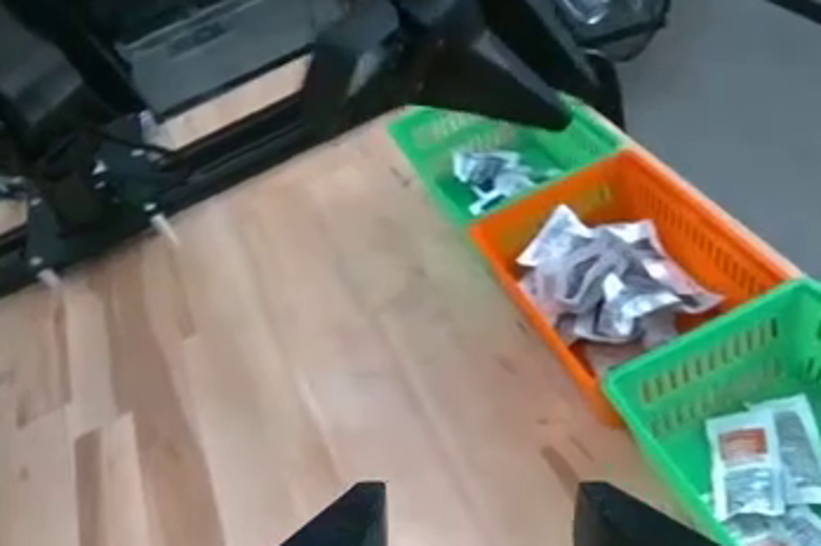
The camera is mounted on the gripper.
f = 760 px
> Determine if the end effector, advanced 9 inches along its pointing direction, would still be short of the orange basket at (626, 187).
A. Yes B. No
A
> In the left-right direction, how far is the orange basket at (626, 187) from the fingers?
A. right: 4.6 inches B. left: 4.6 inches
A
